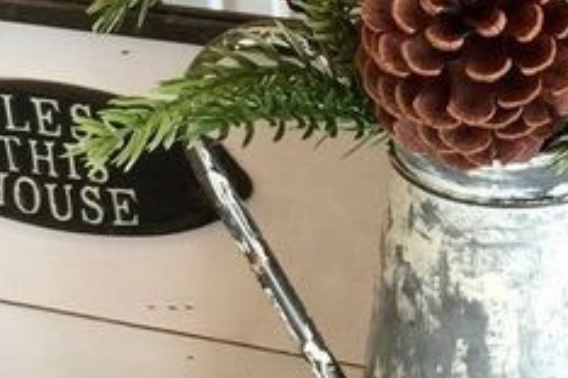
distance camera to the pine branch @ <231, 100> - 72.7 cm
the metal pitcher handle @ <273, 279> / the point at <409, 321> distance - 7.2 cm
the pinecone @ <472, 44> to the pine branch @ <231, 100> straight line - 11.6 cm
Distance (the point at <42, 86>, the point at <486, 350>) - 36.2 cm
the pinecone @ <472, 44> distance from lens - 64.1 cm
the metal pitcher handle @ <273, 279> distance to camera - 80.6 cm
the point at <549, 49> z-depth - 64.1 cm
